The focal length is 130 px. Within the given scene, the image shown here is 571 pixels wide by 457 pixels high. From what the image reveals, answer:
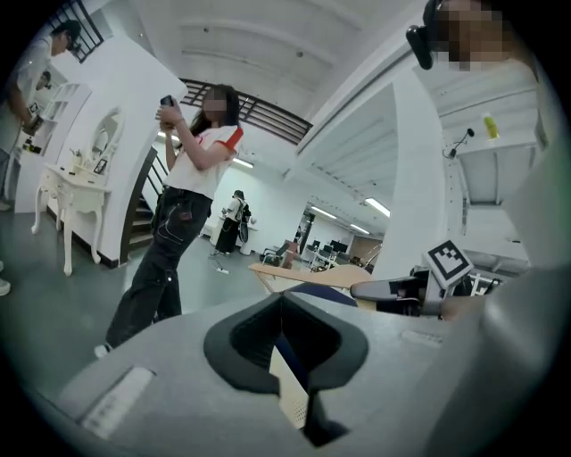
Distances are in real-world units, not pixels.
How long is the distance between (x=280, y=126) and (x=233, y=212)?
2.23m

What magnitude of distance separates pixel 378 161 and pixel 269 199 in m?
2.86

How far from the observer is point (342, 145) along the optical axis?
1.92 meters

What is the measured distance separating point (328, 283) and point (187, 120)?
3531 mm

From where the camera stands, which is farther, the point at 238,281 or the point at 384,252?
the point at 238,281

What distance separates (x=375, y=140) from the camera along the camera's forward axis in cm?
150.7

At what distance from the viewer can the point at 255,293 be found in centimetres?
175.5

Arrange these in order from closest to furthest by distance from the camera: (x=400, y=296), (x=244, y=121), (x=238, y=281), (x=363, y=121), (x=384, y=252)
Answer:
(x=400, y=296) → (x=384, y=252) → (x=363, y=121) → (x=238, y=281) → (x=244, y=121)

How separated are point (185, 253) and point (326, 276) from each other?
255.8 centimetres

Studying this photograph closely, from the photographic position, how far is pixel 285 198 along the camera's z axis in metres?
4.03

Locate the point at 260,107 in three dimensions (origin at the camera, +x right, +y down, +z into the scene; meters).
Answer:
(-0.490, -2.725, 2.490)

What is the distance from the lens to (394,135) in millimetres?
1253

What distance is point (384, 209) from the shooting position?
8.447 feet

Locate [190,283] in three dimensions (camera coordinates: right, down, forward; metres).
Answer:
(-1.089, 0.684, 1.348)

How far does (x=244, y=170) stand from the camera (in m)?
3.64

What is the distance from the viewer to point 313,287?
47.6 cm

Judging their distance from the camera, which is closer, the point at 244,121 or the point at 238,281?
the point at 238,281
